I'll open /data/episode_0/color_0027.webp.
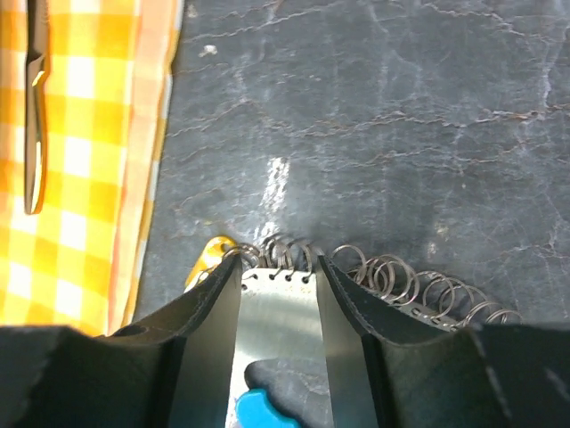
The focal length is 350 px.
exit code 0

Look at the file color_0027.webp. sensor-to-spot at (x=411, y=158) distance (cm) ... 17
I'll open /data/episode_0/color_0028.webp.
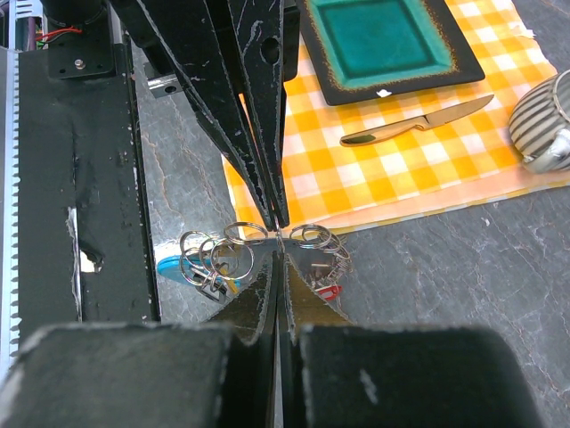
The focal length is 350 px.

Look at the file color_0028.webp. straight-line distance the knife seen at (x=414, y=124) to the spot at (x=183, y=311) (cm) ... 32
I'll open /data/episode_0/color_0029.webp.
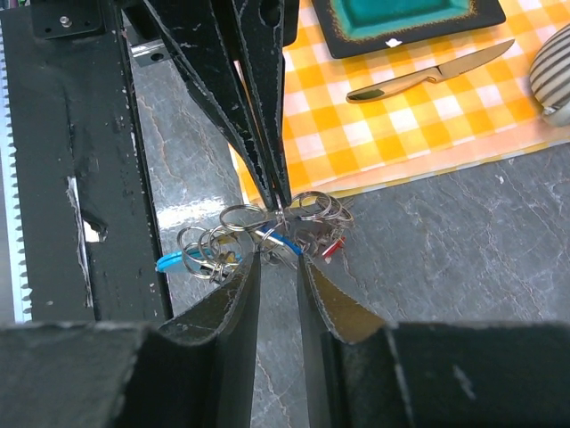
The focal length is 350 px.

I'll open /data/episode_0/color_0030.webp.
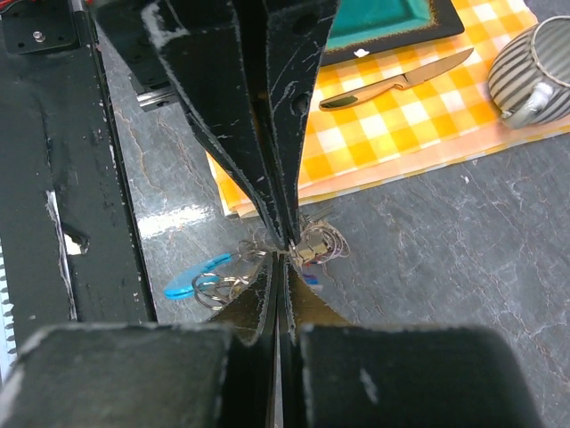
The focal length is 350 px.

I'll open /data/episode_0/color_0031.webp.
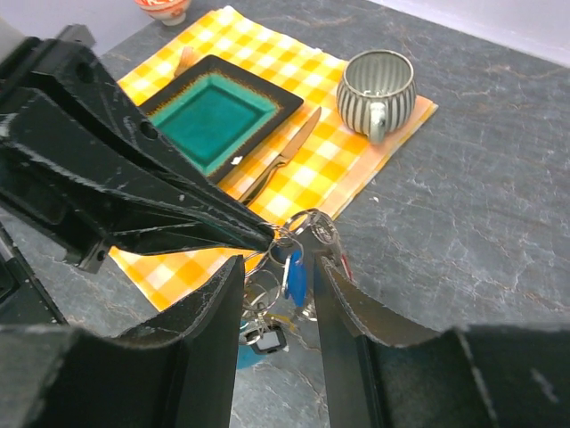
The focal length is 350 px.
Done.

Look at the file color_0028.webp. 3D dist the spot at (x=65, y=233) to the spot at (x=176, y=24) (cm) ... 29
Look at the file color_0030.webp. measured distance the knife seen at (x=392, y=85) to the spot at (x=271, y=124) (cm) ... 33
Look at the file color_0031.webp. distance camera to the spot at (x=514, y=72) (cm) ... 50
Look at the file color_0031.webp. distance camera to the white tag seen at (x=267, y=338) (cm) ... 20
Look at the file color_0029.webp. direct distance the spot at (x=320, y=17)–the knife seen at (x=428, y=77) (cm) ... 13
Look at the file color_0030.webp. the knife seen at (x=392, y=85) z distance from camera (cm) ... 40
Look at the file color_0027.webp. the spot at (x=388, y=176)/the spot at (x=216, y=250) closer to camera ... spot at (x=388, y=176)
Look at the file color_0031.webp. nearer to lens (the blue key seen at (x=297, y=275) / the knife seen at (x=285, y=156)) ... blue key
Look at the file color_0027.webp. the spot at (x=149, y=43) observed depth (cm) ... 21
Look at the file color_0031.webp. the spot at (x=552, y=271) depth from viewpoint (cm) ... 35
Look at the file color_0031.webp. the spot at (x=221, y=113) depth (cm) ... 52
